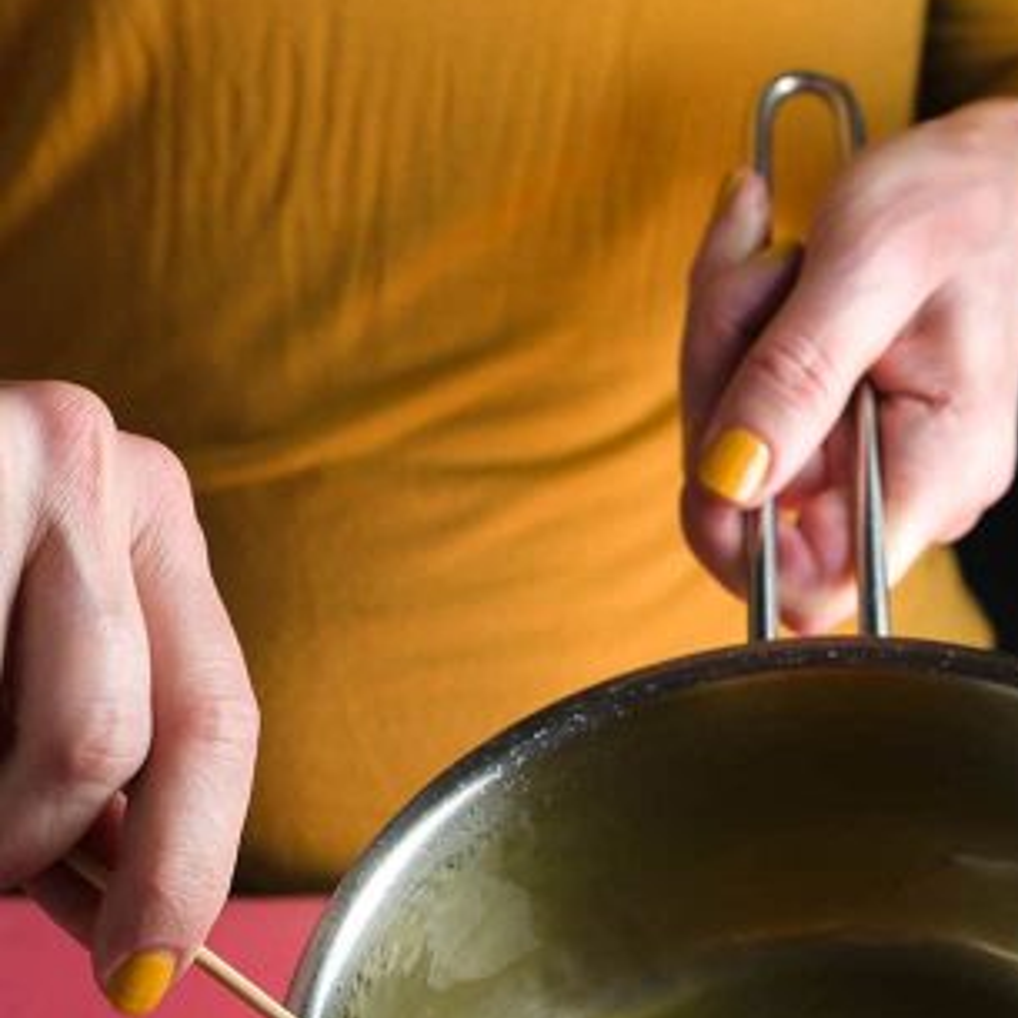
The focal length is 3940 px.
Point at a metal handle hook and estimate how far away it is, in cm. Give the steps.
Position in the image: (856, 405)
Opposite edges: (809, 71), (869, 632)
Span in pixels = sqrt((869 - 809)^2 + (632 - 71)^2) = 564 px
Physical span ≈ 10.3 cm
Distance = focal length * physical span / span in pixels = 3940 * 10.3 / 564 = 72.0 cm
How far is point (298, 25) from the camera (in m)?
0.798
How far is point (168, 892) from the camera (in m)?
0.608
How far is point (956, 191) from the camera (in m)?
0.786
